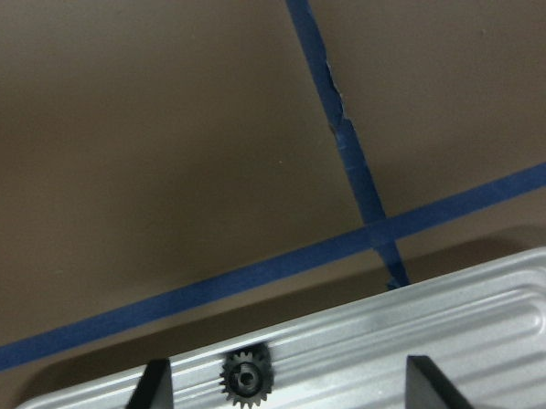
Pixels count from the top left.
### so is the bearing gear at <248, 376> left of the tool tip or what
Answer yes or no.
yes

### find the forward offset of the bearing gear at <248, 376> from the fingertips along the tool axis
0.8 centimetres

